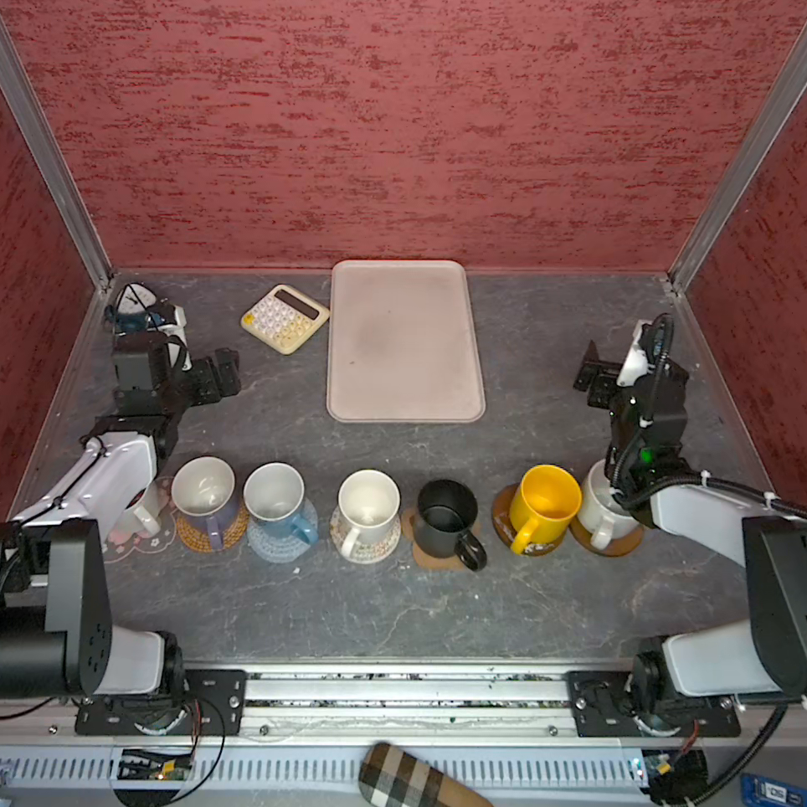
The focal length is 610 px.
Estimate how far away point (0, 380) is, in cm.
94.6
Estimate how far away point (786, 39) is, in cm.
90.1
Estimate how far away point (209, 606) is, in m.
0.839
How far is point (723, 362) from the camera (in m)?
1.142
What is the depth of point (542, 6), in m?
0.854
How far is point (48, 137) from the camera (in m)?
1.029
